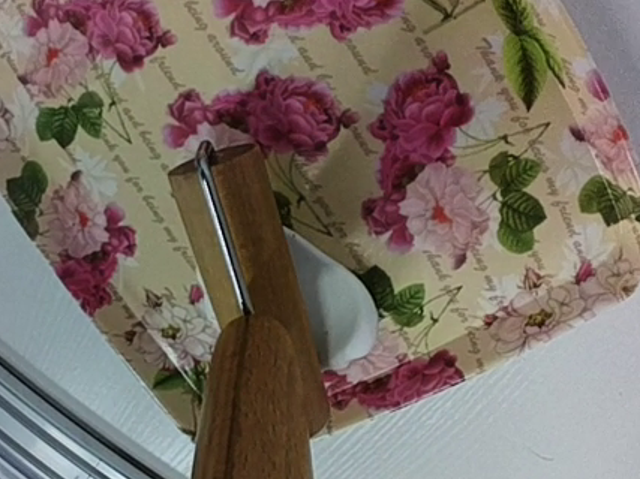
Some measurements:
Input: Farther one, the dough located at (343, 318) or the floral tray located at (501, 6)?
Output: the dough
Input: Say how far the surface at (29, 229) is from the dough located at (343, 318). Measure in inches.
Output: 5.6 inches
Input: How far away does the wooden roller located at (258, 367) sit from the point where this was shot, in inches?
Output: 4.9 inches
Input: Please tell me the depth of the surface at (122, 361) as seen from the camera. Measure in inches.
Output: 8.9 inches
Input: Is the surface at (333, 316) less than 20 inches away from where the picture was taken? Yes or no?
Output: yes
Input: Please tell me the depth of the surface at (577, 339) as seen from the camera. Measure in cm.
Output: 19.1 centimetres
